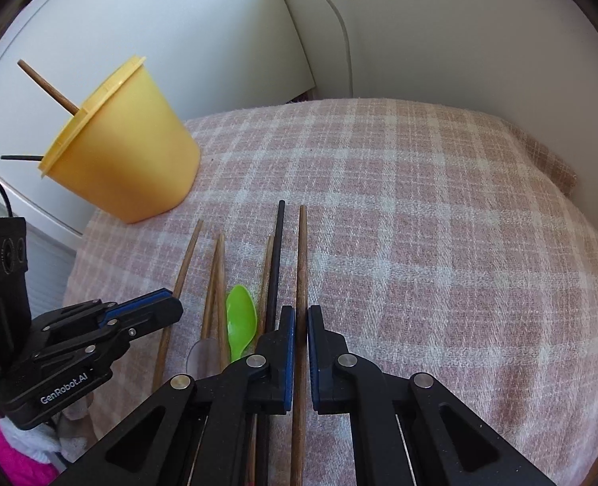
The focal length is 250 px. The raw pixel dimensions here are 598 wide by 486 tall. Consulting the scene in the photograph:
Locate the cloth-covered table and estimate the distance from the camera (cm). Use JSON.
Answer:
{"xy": [424, 224], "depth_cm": 14.7}

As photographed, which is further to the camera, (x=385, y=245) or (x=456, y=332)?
(x=385, y=245)

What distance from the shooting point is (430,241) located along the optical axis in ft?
0.464

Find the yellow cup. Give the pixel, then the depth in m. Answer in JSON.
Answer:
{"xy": [126, 156], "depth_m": 0.153}

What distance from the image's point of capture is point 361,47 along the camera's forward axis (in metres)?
0.280

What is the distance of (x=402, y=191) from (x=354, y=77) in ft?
1.043

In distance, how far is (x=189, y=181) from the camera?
22.3 centimetres

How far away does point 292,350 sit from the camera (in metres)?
0.086

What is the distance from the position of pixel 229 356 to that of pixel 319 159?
0.164 m

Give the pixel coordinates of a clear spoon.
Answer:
[204, 355]

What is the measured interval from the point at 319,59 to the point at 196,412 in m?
0.540

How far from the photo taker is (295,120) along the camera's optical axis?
229 millimetres

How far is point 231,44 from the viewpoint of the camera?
0.322 meters

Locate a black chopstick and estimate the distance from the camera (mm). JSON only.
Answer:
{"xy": [276, 255], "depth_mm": 166}

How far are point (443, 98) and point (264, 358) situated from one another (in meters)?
0.344

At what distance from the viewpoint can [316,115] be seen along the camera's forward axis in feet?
0.736

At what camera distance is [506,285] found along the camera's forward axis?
0.111 meters

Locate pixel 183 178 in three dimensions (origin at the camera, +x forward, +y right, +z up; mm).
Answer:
(215, -113, 64)

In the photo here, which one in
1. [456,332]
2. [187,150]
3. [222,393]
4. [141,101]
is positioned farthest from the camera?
[187,150]

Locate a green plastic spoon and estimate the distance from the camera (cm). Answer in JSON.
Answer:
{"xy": [241, 320], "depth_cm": 14.6}

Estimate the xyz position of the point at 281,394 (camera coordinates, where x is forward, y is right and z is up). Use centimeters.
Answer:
(6.5, -0.6, -4.6)

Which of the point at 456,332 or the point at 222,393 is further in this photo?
the point at 456,332
